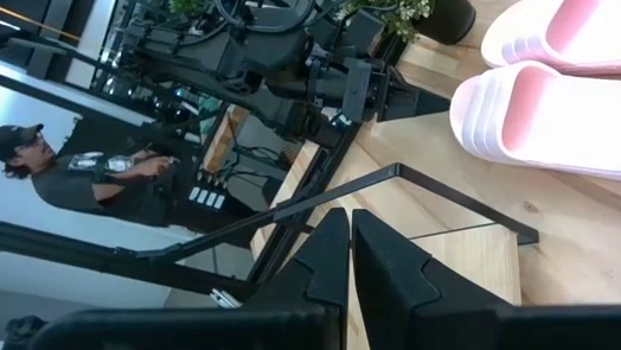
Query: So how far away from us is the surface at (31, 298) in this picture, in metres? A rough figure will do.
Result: 3.65 metres or so.
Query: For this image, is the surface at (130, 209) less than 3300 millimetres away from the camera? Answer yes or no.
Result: Yes.
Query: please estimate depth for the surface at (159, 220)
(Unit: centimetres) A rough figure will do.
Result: That's 187 centimetres.
